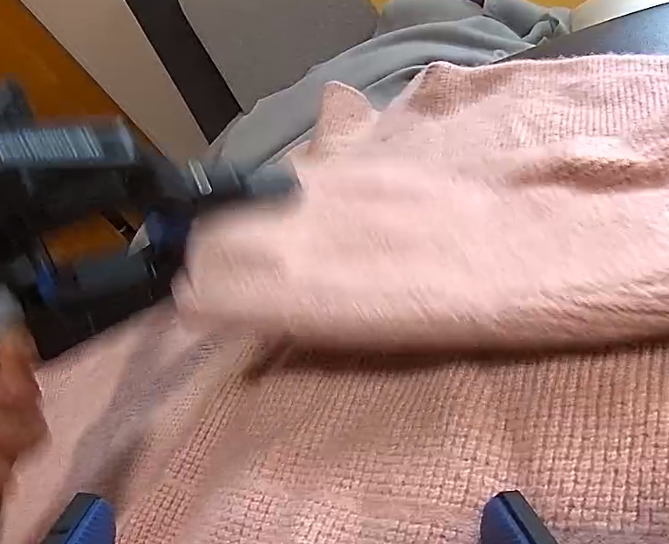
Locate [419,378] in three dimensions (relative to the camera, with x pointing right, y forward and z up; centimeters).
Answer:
(2.6, 16.2, -3.2)

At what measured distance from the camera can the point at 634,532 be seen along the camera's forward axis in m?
0.090

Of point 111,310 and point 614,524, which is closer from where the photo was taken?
point 614,524

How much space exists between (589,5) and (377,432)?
29.24 inches

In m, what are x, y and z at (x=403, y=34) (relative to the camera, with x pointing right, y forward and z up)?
(0.106, 0.745, 0.356)

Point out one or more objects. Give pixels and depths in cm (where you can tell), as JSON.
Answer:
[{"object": "sleeve", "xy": [601, 260], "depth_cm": 14.6}, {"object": "pink knit sweater", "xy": [515, 480]}]

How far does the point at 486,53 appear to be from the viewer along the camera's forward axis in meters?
0.674

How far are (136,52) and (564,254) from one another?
154.5cm

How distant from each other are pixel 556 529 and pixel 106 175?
170mm

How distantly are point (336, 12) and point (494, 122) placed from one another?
0.775 metres

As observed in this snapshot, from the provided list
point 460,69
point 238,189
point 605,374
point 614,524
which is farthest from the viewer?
point 460,69

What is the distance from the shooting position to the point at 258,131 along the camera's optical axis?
88.7 cm

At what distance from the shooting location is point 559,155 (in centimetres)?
19.6

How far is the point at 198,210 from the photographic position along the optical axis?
0.648ft

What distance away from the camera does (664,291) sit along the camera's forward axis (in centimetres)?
12.4

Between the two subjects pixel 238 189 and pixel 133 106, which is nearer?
pixel 238 189

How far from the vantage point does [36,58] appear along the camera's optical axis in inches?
53.00

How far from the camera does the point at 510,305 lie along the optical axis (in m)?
0.151
